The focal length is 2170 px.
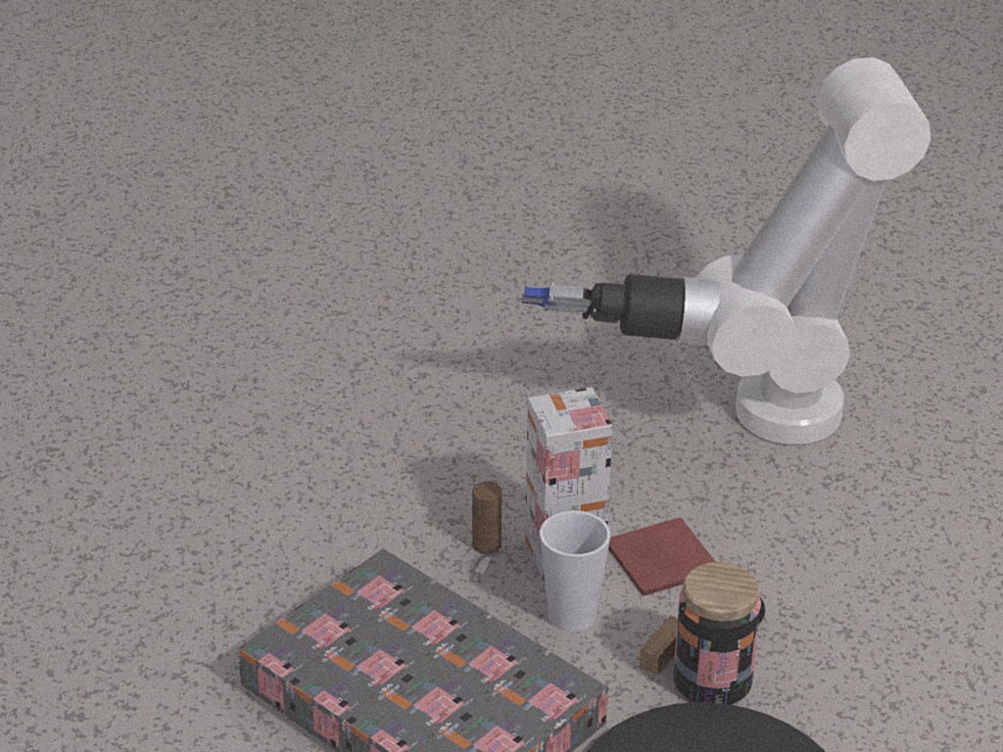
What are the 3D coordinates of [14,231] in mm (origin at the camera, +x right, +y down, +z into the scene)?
(-640, -190, 2853)

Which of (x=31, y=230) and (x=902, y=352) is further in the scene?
(x=31, y=230)

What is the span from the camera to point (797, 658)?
2.212 m

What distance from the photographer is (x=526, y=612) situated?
7.430 ft

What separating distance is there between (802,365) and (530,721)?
23.33 inches

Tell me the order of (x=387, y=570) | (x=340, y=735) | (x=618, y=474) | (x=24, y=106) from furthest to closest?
(x=24, y=106), (x=618, y=474), (x=387, y=570), (x=340, y=735)

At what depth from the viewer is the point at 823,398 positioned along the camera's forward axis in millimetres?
2512

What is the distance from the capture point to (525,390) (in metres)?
2.579

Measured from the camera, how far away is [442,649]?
84.44 inches

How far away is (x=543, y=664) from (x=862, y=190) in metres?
0.625

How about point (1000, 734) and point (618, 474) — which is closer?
point (1000, 734)

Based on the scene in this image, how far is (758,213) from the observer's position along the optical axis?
2902 millimetres

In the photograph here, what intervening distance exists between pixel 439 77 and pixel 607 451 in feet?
3.687

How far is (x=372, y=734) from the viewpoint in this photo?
6.727ft

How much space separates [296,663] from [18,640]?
1.016 feet

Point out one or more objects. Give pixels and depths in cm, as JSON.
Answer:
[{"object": "jar", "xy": [717, 634], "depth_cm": 209.0}, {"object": "box", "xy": [416, 671], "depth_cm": 212.0}]

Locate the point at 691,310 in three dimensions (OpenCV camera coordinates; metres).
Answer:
(0.206, -0.071, 2.358)

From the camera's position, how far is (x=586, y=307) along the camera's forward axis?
2392 millimetres
